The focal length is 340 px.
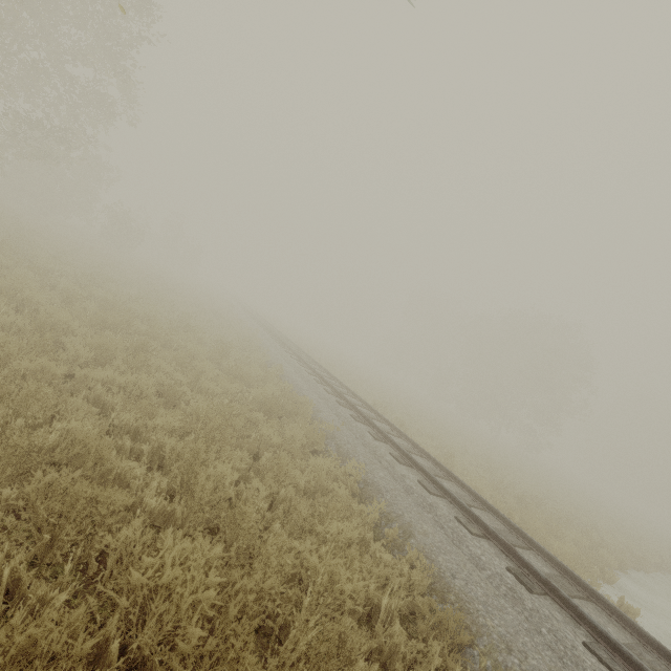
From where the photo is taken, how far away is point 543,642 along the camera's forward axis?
4.40 meters

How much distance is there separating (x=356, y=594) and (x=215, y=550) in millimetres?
1980

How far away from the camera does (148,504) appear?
3.70 meters

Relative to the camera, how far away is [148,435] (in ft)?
15.9

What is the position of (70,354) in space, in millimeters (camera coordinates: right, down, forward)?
(-4611, 338, 5844)

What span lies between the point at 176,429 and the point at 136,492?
1462mm

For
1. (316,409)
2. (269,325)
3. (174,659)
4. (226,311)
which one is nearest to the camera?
(174,659)

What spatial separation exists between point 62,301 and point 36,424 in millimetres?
6396

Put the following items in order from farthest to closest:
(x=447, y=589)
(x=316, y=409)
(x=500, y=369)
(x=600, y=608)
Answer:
(x=500, y=369) > (x=316, y=409) > (x=600, y=608) > (x=447, y=589)

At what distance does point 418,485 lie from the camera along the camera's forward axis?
7.56 meters

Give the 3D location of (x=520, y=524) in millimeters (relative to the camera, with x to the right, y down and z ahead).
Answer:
(5335, 5456, 9672)

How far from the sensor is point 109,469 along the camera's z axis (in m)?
3.82

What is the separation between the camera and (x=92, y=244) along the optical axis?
2247 centimetres

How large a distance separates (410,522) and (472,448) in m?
17.2

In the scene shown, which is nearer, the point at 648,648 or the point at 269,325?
the point at 648,648

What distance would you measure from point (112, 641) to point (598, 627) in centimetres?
617

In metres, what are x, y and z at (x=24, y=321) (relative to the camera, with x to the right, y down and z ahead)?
(-5.55, -0.25, 5.99)

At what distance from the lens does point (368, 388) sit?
81.9 ft

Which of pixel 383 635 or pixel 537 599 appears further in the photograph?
pixel 537 599

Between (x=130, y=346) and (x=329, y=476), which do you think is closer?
(x=329, y=476)
